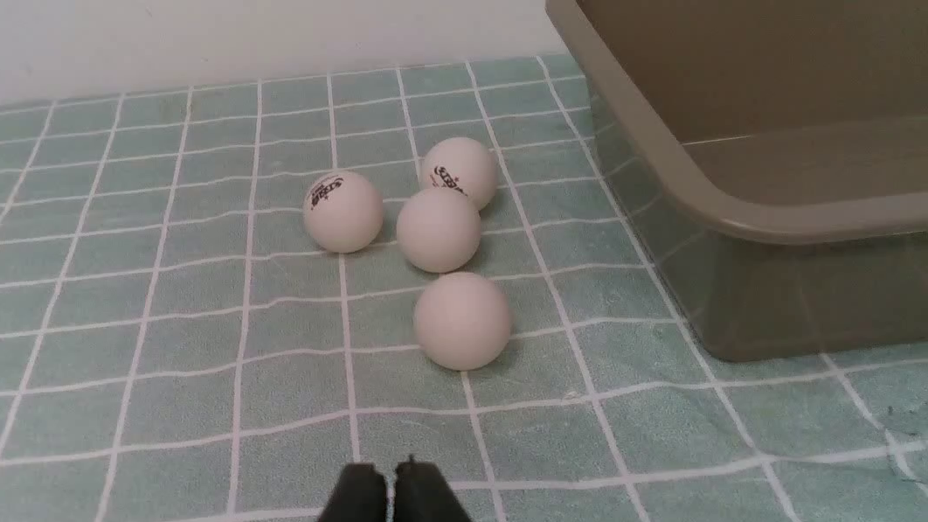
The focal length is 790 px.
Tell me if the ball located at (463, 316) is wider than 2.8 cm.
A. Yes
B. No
A.
